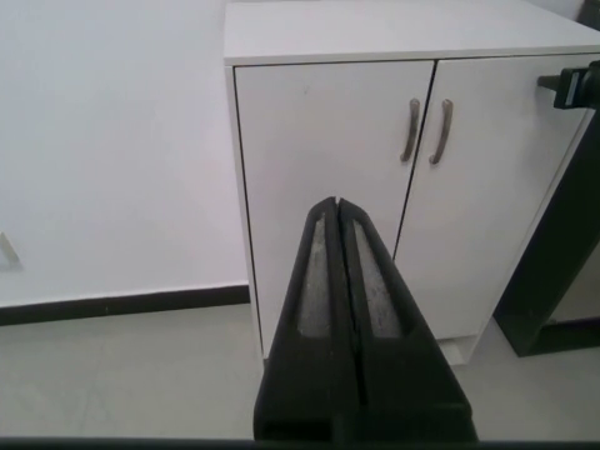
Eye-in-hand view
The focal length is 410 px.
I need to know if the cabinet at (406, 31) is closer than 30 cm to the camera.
no

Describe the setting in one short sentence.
It's an indoor room with a pale floor and a white wall that has a dark baseboard.

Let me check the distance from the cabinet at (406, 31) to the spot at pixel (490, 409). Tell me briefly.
I get 91.1 cm.

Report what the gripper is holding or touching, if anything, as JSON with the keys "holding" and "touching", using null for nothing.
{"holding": null, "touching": null}

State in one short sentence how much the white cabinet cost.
The photo doesn't show what the cabinet cost, so I can't tell.

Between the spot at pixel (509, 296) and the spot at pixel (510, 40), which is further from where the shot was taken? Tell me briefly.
I think the spot at pixel (509, 296).

